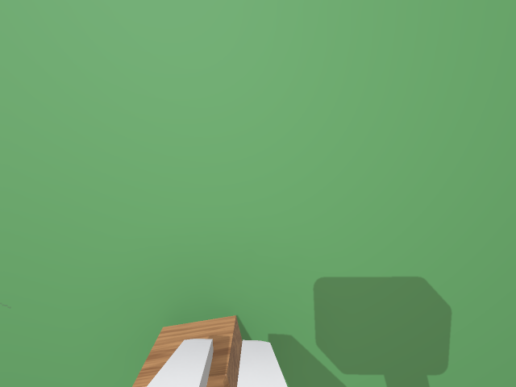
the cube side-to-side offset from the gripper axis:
left 0.2 cm
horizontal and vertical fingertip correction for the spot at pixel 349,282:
right 4.2 cm and up 0.9 cm
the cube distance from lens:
8.8 cm
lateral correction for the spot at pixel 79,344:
left
